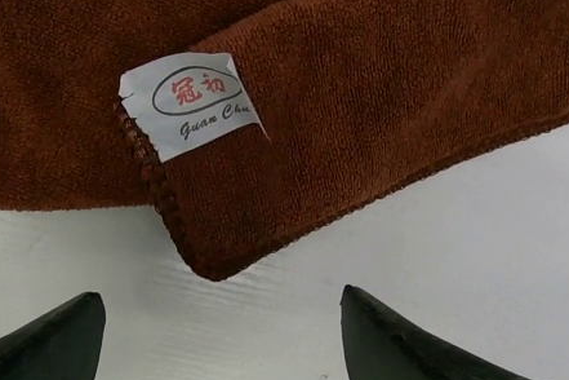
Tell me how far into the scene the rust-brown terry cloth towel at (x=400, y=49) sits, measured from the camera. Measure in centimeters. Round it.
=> 15 centimeters
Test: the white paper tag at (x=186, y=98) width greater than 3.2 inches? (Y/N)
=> N
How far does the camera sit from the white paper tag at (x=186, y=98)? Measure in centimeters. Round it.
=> 15 centimeters
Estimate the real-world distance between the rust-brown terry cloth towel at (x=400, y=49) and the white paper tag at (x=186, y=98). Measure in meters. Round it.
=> 0.07 meters
